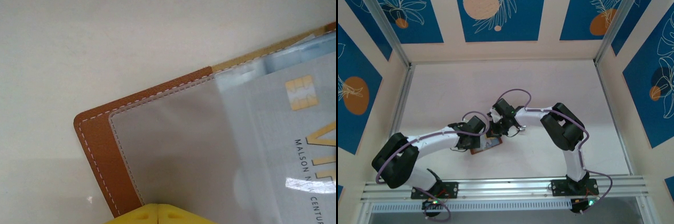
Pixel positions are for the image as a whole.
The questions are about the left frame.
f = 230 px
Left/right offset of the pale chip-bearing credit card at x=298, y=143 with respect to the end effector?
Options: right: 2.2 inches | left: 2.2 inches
right: 2.2 inches
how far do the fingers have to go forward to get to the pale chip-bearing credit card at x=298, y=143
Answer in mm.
10 millimeters
